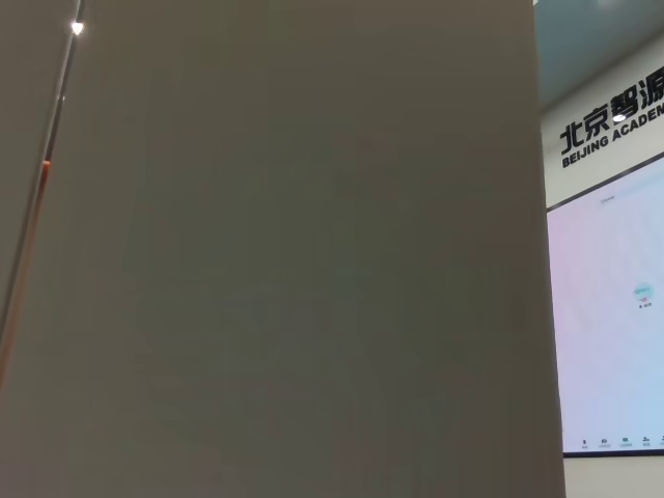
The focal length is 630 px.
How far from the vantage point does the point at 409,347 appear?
44.7cm

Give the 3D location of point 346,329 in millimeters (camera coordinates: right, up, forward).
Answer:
(5, -54, 431)

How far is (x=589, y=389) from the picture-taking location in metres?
5.695

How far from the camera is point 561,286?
5.933 meters

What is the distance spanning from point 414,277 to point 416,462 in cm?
12.9

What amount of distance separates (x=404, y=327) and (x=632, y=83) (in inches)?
235.40

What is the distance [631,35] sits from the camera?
547.2cm

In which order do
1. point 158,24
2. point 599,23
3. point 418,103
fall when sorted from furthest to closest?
point 599,23 > point 418,103 > point 158,24

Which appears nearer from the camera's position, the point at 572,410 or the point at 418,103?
the point at 418,103

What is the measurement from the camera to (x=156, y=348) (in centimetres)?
37.7

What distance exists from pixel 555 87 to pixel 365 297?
6287mm

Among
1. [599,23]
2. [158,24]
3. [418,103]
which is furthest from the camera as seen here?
[599,23]

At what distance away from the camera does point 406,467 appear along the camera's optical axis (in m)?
0.420

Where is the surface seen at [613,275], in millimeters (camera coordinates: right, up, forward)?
(2372, -215, 5474)

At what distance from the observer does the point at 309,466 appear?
0.394m

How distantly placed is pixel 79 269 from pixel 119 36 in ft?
0.540

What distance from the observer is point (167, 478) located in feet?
1.177

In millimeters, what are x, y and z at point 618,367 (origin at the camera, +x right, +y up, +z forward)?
(2387, -1001, 5412)

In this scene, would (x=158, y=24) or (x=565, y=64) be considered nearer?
(x=158, y=24)

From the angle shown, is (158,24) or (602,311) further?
(602,311)

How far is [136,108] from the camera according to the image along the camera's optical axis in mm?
417

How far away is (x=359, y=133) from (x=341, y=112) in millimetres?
21

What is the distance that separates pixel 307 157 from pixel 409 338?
15.1 centimetres
